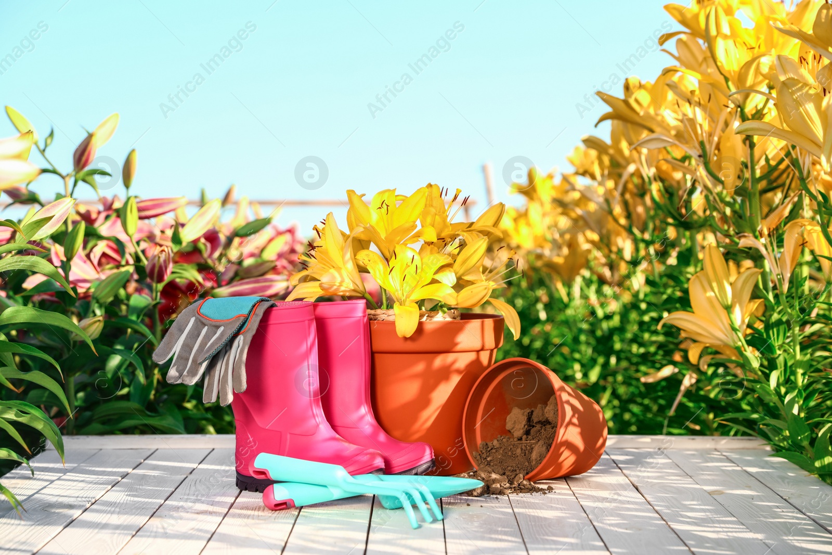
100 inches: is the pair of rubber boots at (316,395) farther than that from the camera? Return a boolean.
False
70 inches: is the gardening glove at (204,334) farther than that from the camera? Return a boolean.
False
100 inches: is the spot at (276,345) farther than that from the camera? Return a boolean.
False
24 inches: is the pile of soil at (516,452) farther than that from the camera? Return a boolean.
True
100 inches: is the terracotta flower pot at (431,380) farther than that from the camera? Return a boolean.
False
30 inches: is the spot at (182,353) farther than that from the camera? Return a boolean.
True
